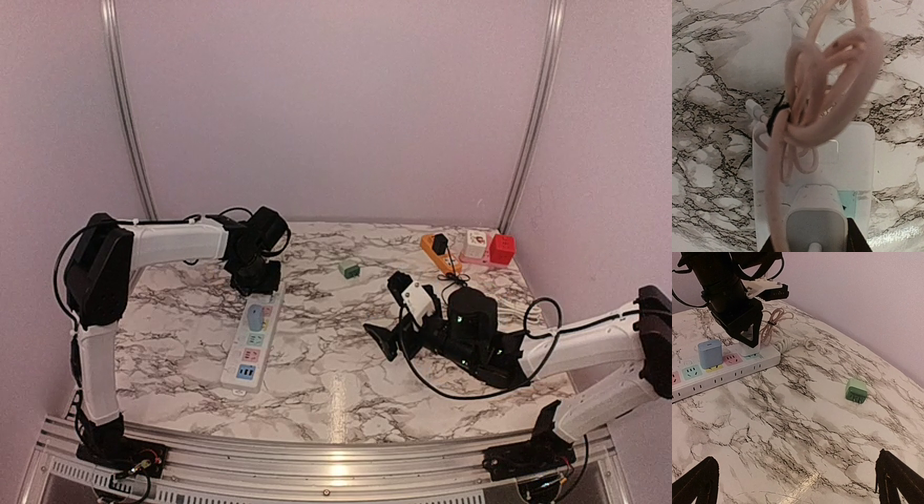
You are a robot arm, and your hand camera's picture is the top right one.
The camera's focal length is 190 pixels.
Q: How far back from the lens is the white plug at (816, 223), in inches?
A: 2.7 in.
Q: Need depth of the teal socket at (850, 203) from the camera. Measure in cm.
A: 11.3 cm.
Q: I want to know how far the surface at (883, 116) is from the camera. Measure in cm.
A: 14.5 cm.
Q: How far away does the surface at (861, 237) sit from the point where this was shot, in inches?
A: 2.8 in.
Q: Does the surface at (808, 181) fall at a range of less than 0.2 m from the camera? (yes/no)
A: Yes.
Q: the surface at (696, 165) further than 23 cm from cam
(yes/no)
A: No.
